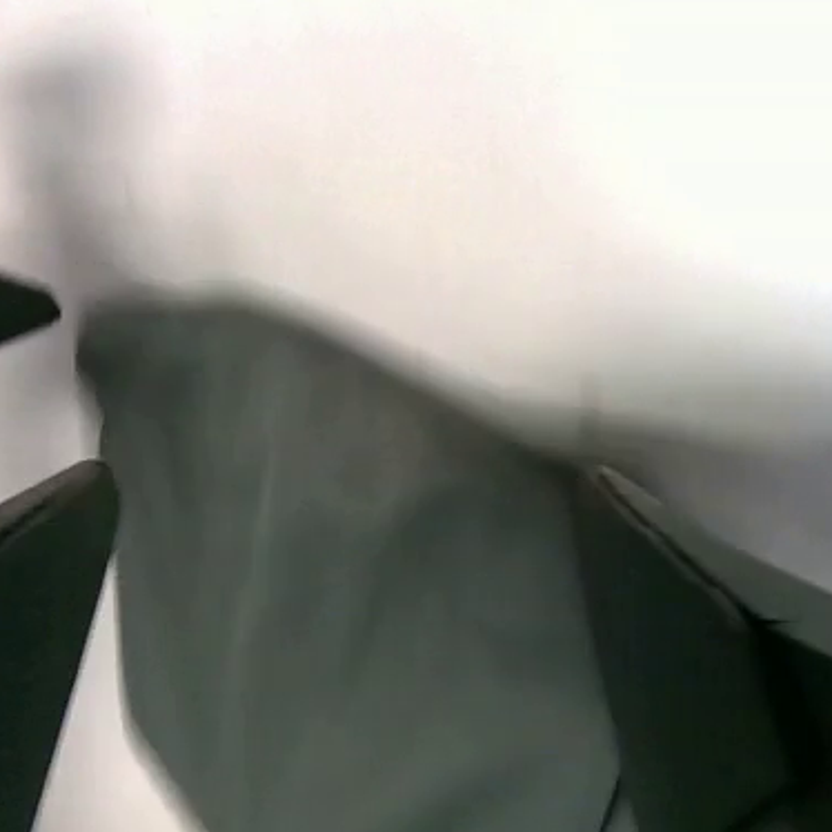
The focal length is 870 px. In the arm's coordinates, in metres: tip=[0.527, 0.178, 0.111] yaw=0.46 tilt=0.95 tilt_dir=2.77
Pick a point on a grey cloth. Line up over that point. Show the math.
Grey cloth: pixel (363, 688)
Going straight down, the gripper lands at: (608, 390)
Offset right in the image ≈ -0.085 m
Offset up in the image ≈ -0.122 m
Image right, in the arm's axes = (cos(yaw), sin(yaw)) = (cos(0.46), sin(0.46)) = (0.896, 0.444)
Image up, in the arm's axes = (-sin(yaw), cos(yaw)) = (-0.444, 0.896)
Move = offset right * image right + offset up * image up = -0.085 * (0.896, 0.444) + (-0.122) * (-0.444, 0.896) = (-0.022, -0.147) m
New position = tip + move = (0.527, 0.178) + (-0.022, -0.147) = (0.505, 0.031) m
Distance to move = sqrt((-0.022)^2 + (-0.147)^2) = 0.149 m
Lined up to begin with (within 0.02 m)? 0.149 >= 0.02, so no
